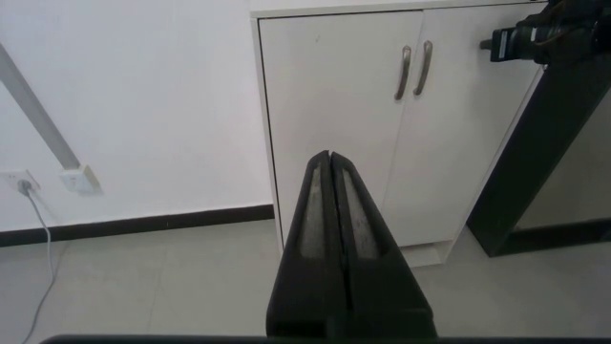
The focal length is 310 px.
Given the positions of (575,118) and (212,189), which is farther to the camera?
(212,189)

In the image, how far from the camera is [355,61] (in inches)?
17.52

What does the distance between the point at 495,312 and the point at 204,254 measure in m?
0.820

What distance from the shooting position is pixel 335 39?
0.419 m

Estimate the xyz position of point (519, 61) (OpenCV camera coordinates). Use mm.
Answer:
(343, -181, 498)

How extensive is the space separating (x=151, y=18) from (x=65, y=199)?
1.962ft

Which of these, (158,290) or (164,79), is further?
(158,290)

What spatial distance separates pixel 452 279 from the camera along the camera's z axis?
0.891 metres

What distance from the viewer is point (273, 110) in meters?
0.477

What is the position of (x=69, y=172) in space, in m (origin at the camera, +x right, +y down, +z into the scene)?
(-0.603, -0.008, 0.805)

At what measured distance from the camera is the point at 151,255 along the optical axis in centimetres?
94.6

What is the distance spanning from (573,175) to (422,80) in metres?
0.514

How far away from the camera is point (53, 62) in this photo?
2.122 ft

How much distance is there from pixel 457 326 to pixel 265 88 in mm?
765

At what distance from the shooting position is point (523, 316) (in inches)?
32.20

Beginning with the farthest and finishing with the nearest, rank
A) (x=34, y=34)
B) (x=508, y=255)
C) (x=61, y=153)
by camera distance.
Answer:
1. (x=508, y=255)
2. (x=61, y=153)
3. (x=34, y=34)

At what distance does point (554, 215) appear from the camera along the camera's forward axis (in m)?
0.828

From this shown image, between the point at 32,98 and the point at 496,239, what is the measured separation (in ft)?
3.924

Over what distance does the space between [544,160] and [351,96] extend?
1.693ft

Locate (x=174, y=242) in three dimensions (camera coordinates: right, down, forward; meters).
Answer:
(-0.403, 0.206, 0.976)

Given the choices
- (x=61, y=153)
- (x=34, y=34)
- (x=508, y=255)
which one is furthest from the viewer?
(x=508, y=255)

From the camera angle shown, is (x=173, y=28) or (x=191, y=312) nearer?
(x=173, y=28)

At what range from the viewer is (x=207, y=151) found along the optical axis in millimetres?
839
